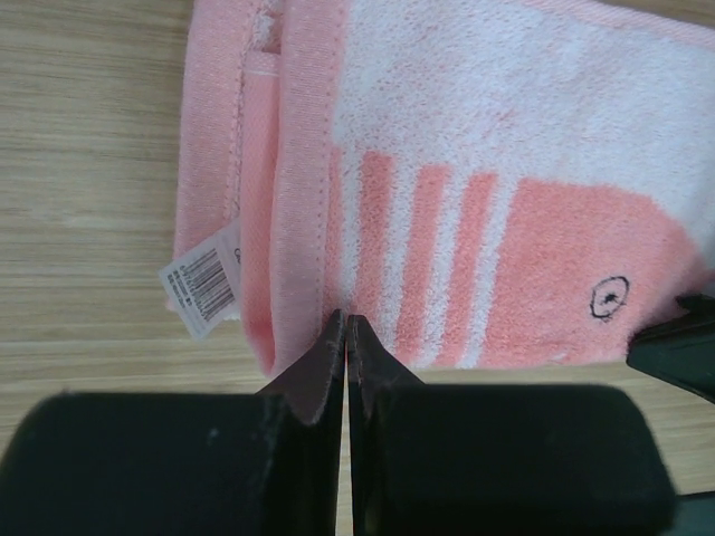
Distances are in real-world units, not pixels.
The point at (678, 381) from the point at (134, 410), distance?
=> Somewhere around 22.1 centimeters.
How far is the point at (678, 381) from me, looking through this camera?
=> Maybe 18.7 centimeters.
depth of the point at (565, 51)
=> The camera is 13.8 centimeters from the point at (565, 51).
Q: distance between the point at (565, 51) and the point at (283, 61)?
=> My estimate is 8.9 centimeters.
